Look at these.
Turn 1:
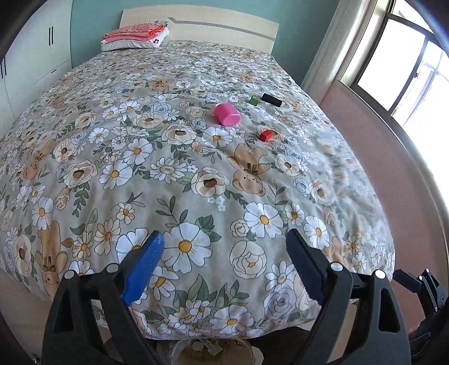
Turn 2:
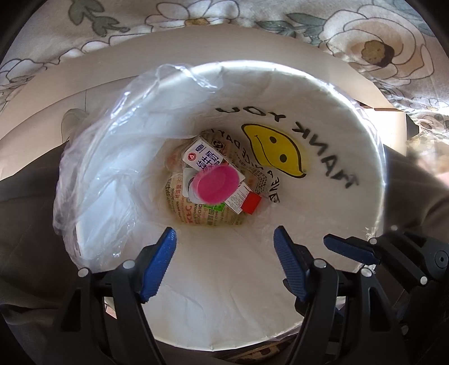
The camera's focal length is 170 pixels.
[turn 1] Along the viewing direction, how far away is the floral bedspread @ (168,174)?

~33.4 centimetres

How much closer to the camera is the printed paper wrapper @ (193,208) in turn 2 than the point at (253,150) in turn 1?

7.3 centimetres

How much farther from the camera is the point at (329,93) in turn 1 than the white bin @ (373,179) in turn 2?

128.7 centimetres

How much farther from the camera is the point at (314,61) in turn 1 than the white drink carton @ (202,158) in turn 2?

111.5 centimetres

